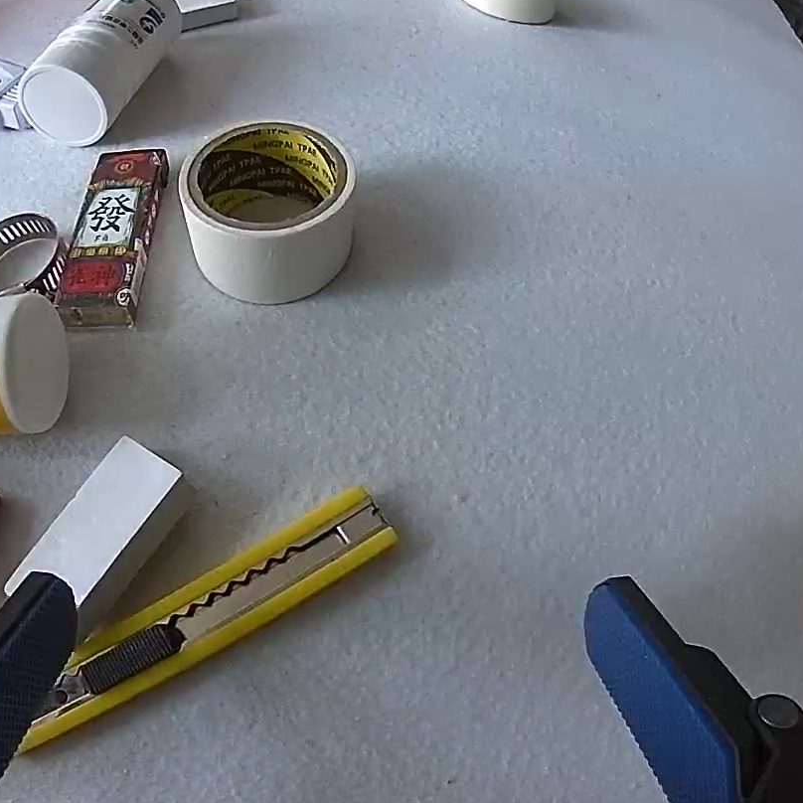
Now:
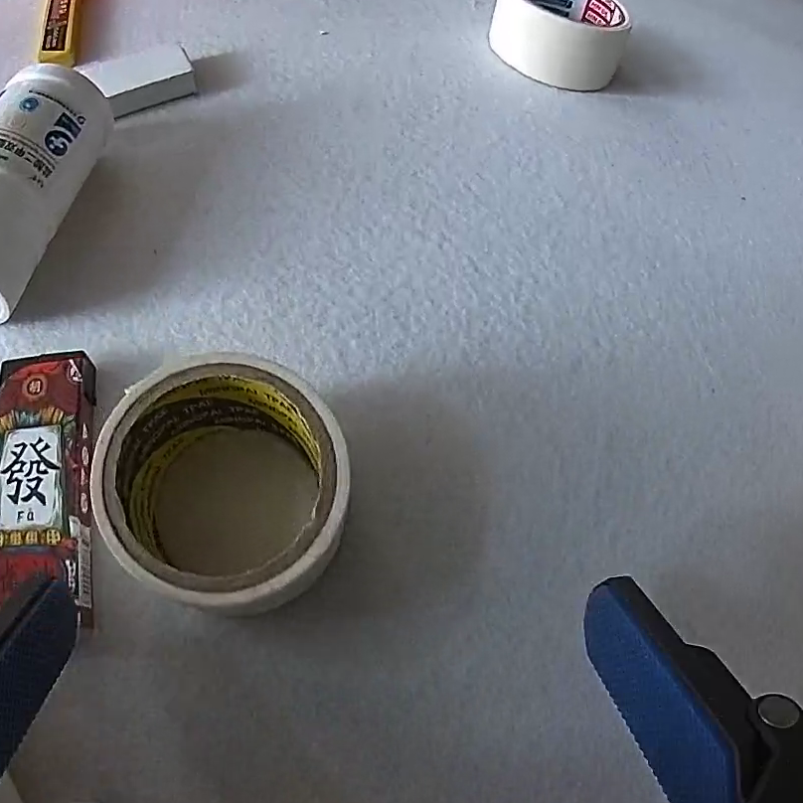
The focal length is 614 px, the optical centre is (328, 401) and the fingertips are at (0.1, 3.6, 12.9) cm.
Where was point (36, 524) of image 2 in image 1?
[109, 243]
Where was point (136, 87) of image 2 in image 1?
[195, 9]
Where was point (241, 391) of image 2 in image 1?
[281, 146]
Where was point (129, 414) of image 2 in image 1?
[204, 150]
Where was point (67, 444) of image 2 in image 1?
[142, 198]
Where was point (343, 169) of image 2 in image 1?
[345, 62]
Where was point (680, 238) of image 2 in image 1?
[601, 112]
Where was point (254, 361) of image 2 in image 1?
[292, 122]
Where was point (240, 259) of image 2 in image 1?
[273, 107]
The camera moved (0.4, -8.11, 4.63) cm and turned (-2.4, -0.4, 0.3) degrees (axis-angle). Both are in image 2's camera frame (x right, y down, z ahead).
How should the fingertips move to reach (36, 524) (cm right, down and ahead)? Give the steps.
In image 1: (109, 243)
Lens distortion: too large to triangulate
Depth ≈ 12.2 cm
Right of the camera ≈ -6.4 cm
Down from the camera ≈ 2.7 cm
Offset = (right, down, depth) - fingertips = (-6.4, 2.7, 12.2) - (0.1, 3.6, 12.9) = (-6.5, -0.9, -0.7) cm
Is that point where the fingertips would close? no
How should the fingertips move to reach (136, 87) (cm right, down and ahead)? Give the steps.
In image 1: (195, 9)
Lens distortion: too large to triangulate
Depth ≈ 17.9 cm
Right of the camera ≈ -6.4 cm
Down from the camera ≈ -10.5 cm
Offset = (right, down, depth) - fingertips = (-6.4, -10.5, 17.9) - (0.1, 3.6, 12.9) = (-6.5, -14.1, 5.0) cm
Is that point where the fingertips would close? no
